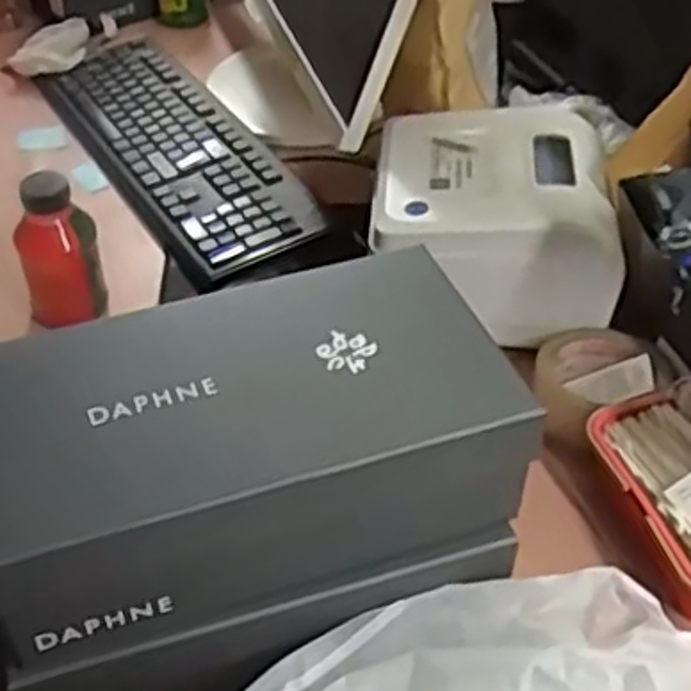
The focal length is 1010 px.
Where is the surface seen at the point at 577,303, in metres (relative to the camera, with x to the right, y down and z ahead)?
(0.182, -0.032, 0.809)

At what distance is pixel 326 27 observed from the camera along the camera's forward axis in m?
1.192

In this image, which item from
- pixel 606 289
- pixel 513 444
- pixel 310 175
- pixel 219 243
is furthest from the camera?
pixel 310 175

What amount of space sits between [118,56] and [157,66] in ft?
0.172

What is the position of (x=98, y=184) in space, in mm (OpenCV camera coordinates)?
(-251, -163, 1015)

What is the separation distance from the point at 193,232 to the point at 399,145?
0.686ft

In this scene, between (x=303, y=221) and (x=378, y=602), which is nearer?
(x=378, y=602)

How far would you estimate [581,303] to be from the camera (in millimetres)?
808

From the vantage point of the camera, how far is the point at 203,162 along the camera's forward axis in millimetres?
1004

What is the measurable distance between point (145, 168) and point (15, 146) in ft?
0.570

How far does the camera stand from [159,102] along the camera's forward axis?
1094 millimetres

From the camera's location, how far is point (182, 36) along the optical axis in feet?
4.072

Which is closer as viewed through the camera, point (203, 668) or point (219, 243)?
point (203, 668)

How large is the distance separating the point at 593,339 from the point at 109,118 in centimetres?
57.1

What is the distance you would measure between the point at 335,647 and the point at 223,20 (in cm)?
87.2

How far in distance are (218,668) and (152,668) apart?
3.9cm

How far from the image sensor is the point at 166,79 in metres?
1.121

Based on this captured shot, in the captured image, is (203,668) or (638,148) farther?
(638,148)

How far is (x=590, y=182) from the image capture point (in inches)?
31.82

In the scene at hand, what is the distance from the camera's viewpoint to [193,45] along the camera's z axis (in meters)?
1.222

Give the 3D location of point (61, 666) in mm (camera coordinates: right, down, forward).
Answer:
(-153, 173, 530)

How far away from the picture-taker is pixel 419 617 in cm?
57.8

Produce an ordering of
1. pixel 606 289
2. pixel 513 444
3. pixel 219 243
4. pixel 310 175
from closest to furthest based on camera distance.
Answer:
pixel 513 444 → pixel 606 289 → pixel 219 243 → pixel 310 175
